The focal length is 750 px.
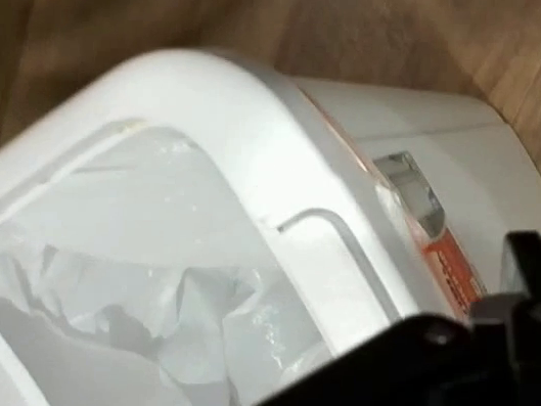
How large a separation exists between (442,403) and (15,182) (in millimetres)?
358

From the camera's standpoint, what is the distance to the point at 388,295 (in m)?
0.34

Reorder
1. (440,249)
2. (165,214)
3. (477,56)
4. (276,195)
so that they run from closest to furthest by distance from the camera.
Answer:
(276,195), (165,214), (440,249), (477,56)

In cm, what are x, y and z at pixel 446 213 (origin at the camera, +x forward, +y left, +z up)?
(46.9, -11.2, -0.6)

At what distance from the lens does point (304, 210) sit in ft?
1.13

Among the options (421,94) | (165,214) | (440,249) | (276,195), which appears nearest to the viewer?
(276,195)

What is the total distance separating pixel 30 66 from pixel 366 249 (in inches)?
38.03

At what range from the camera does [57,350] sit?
423 millimetres

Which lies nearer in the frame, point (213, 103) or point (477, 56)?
point (213, 103)

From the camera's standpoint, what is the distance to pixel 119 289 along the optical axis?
397 millimetres

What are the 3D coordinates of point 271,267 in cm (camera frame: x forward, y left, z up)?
(36.2, -0.1, -3.1)

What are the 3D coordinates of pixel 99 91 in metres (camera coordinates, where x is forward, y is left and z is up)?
(0.398, 0.083, 0.056)

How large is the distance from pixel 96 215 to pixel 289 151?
113 mm

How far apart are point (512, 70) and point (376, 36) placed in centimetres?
17.5

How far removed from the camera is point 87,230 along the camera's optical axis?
404mm

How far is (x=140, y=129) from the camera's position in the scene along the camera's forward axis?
1.255 ft

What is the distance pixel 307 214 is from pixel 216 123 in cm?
6.1

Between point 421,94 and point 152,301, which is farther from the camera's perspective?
point 421,94

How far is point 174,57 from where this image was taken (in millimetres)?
376

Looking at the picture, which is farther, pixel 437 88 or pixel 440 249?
pixel 437 88

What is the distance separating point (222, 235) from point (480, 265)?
7.86 inches

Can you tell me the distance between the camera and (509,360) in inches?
4.47

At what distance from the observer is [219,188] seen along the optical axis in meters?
0.36
